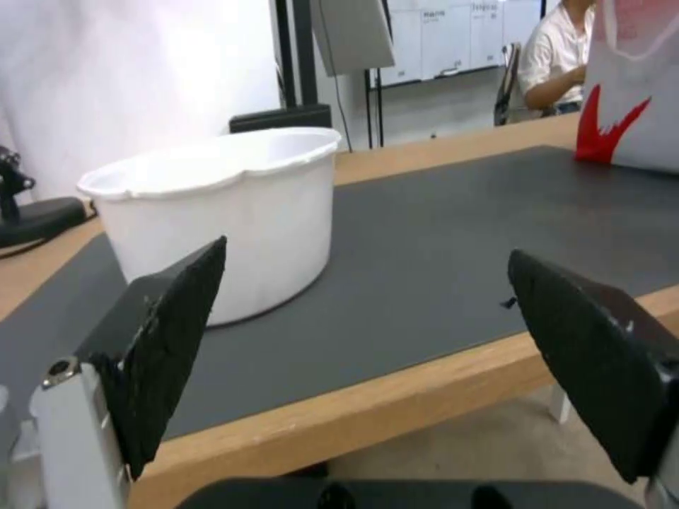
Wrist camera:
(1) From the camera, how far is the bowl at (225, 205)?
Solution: 247 mm
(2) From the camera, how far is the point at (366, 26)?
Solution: 1719 mm
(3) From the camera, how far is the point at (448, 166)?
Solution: 623 mm
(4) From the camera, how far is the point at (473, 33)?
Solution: 2838 mm
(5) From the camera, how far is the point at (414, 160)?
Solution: 697 mm
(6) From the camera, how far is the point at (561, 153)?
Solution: 600 mm
